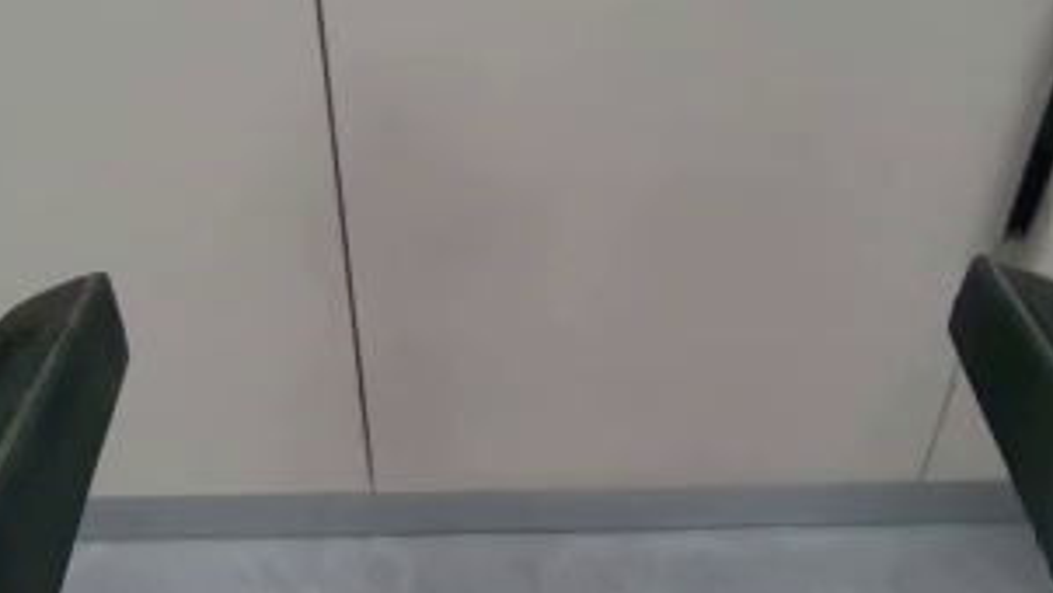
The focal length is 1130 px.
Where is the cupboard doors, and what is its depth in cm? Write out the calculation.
Location: (500, 29)
Opposite edges: (336, 101), (1033, 101)
Size in pixels = 1033 − 336 = 697 px
True size ≈ 40.7 cm
Depth = focal length × true size ÷ size in pixels = 1130 × 40.7 ÷ 697 = 66.0 cm
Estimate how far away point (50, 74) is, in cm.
63.1
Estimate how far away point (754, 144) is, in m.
0.672
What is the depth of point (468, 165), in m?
0.677
